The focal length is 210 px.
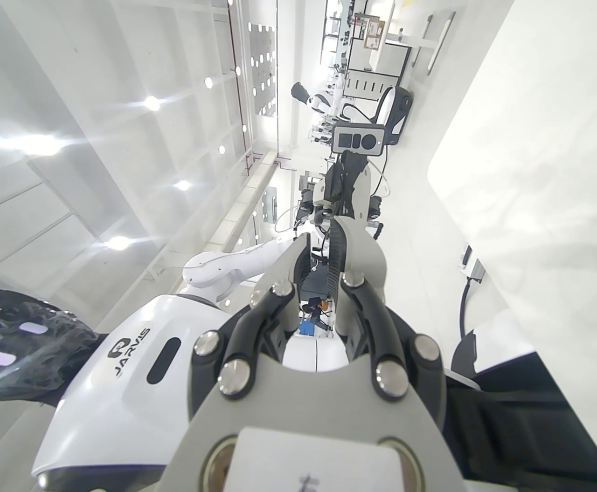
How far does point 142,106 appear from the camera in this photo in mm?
3996

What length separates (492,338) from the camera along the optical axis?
0.66 meters

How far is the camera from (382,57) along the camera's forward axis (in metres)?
2.85

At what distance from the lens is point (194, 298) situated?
1.581 ft

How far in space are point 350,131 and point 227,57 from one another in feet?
25.00

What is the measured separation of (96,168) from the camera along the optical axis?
356.7 centimetres

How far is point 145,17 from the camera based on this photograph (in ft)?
12.24

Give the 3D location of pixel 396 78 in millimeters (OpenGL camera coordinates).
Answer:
(1162, 2204, -3008)

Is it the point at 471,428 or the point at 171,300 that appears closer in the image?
the point at 171,300

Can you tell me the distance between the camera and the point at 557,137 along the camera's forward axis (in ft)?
0.93

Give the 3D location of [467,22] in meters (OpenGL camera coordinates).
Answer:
(1.247, 1.717, -1.710)

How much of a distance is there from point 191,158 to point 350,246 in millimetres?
6281

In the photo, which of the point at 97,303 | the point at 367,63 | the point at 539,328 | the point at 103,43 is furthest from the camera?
the point at 97,303

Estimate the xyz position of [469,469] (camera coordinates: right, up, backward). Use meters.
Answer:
(0.371, -0.581, -0.499)

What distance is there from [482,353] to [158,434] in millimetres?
874

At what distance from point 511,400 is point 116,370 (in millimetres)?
876

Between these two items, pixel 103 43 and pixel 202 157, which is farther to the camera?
pixel 202 157

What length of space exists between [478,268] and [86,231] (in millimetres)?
5486

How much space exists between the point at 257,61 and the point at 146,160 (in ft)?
14.24

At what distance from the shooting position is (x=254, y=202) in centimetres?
696.5

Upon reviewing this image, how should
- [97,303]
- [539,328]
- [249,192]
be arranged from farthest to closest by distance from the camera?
[249,192] > [97,303] > [539,328]

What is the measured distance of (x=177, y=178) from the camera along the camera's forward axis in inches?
195.42

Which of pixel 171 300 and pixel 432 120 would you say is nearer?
pixel 171 300
